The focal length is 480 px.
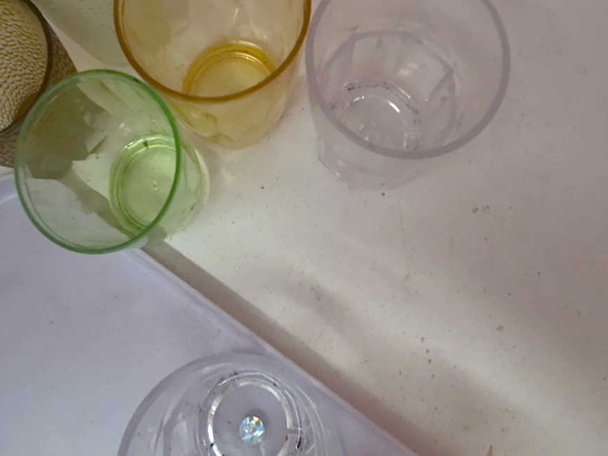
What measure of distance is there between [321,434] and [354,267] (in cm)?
8.7

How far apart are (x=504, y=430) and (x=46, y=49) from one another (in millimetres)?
292

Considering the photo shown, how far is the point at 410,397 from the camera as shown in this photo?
26.5 cm

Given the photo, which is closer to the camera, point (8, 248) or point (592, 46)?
point (8, 248)

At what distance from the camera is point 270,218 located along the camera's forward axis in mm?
278

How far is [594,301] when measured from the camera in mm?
280

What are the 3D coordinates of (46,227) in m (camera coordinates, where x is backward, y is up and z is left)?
(-0.198, 0.000, 0.111)

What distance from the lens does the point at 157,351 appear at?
0.857 ft

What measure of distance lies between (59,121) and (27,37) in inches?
1.77

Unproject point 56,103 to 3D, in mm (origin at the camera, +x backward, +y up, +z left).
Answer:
(-205, 52, 110)

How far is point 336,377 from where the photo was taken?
26.5 centimetres

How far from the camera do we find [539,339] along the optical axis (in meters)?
0.274

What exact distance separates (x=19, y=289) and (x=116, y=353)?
0.066 meters

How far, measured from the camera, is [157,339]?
262 mm

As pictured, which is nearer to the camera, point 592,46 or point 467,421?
point 467,421

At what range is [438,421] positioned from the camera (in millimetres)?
264

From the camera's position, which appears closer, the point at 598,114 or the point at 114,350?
the point at 114,350
